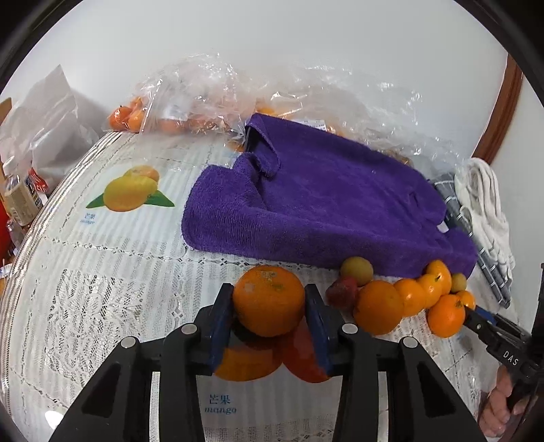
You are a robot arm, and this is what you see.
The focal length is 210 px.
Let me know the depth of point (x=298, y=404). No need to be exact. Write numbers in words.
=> eighty-nine millimetres
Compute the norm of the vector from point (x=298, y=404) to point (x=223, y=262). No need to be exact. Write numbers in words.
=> one hundred four millimetres
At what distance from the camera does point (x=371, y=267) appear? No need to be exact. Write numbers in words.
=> one hundred forty-two millimetres
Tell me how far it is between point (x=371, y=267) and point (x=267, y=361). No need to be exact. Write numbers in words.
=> ninety-nine millimetres
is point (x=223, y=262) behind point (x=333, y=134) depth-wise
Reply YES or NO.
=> NO
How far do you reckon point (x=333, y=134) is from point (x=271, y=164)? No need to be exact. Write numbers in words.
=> one hundred thirty millimetres
